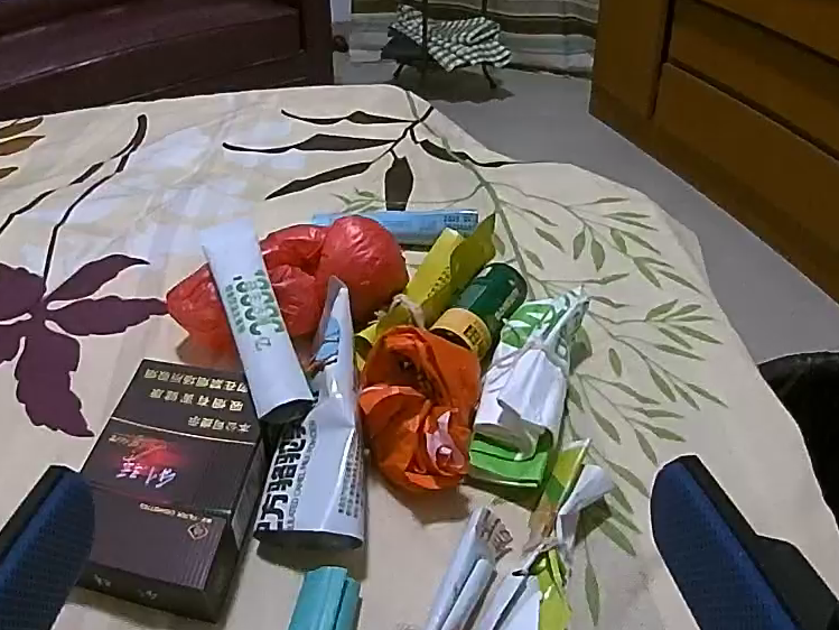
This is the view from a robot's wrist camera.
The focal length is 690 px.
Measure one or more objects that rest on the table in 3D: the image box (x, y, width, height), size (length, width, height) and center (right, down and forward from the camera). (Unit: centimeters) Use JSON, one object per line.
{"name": "orange plastic wrapper", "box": [358, 325, 124, 166], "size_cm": [4.1, 3.8, 3.7], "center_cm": [0.0, 3.6, 22.8]}

